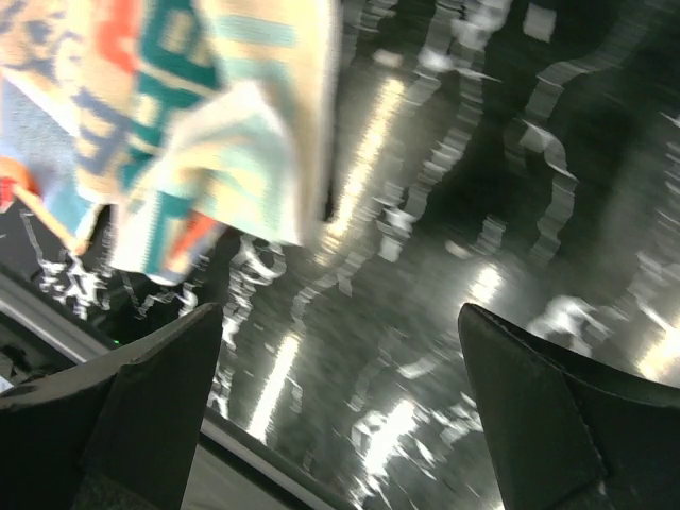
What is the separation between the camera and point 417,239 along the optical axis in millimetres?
199

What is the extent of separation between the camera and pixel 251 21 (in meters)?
0.171

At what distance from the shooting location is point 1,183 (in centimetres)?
26.3

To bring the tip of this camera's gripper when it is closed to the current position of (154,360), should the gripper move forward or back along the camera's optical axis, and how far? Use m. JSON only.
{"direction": "back", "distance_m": 0.052}

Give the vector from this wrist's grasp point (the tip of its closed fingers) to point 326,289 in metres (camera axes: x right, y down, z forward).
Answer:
(-0.008, -0.003, 0.080)

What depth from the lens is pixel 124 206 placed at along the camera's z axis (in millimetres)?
208

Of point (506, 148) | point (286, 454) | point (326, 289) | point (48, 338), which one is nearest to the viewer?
point (506, 148)

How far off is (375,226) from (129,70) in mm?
141

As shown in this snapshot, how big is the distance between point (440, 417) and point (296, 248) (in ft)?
0.401

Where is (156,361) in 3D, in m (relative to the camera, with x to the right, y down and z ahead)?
(-0.044, 0.024, 0.098)

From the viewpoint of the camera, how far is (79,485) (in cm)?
7.0

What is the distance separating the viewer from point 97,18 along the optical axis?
18.9 cm

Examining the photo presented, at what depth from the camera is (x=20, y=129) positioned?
262 millimetres

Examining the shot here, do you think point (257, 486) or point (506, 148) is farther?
point (257, 486)

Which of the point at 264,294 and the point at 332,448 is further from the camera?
the point at 332,448

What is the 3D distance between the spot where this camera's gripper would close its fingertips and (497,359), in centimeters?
5.7

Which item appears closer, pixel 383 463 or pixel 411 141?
pixel 411 141

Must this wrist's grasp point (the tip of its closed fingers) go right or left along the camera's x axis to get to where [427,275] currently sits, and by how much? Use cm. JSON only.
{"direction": "right", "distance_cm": 4.2}

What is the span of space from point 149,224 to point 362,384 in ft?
0.471

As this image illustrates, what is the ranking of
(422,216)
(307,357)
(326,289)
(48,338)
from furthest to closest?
(48,338)
(307,357)
(326,289)
(422,216)

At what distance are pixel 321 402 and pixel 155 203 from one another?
5.98 inches

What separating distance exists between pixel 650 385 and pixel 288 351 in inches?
7.95

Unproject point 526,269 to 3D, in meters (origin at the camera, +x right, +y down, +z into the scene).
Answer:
(0.081, 0.004, 0.185)

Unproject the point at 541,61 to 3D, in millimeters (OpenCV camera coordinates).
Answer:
(75, -75, 157)

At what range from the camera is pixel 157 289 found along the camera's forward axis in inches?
11.04

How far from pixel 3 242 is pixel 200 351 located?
310mm

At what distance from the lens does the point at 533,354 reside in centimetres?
9.6
